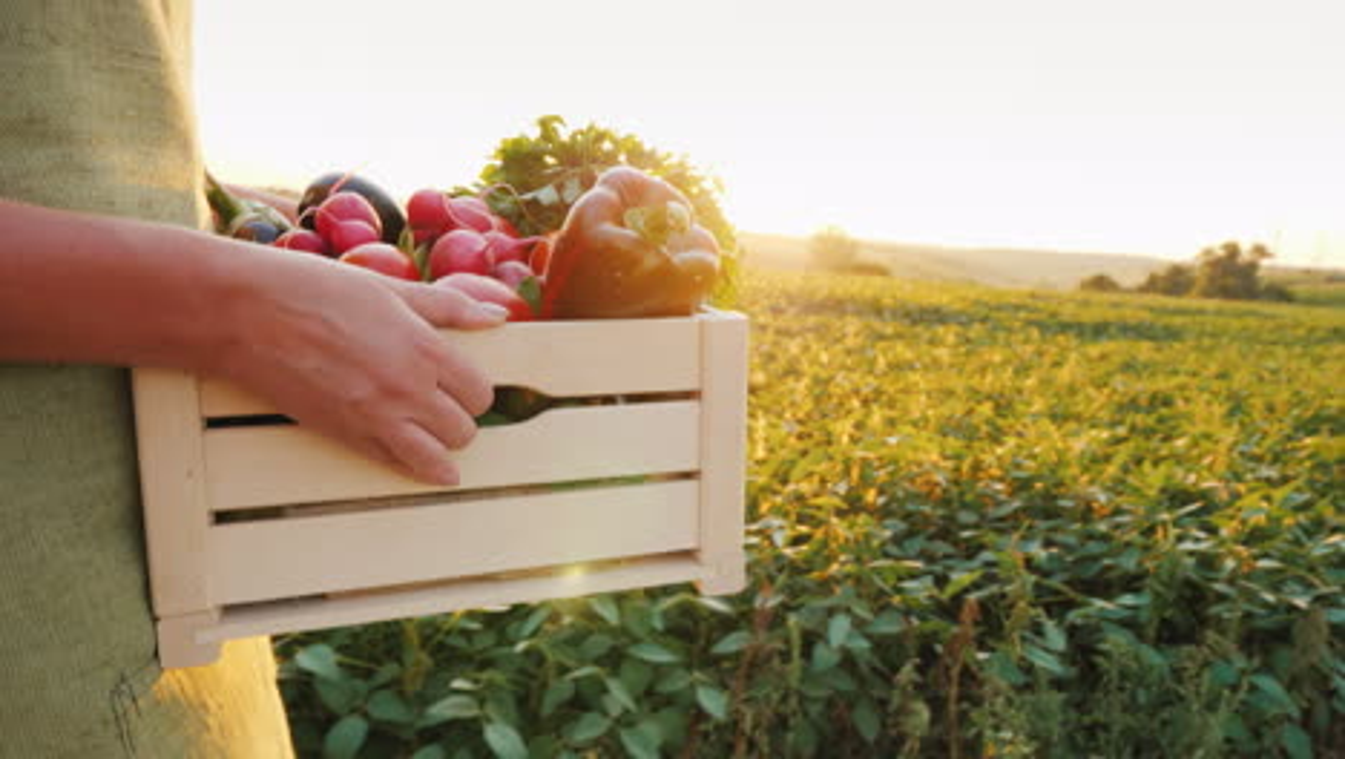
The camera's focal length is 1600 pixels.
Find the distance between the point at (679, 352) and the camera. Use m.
~0.845 m
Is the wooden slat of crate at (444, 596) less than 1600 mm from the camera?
Yep
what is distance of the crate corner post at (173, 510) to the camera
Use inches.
~30.1 in
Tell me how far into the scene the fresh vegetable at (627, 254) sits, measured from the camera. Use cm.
~82.7 cm
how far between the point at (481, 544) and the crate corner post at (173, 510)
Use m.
~0.154 m
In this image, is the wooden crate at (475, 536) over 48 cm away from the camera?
Yep
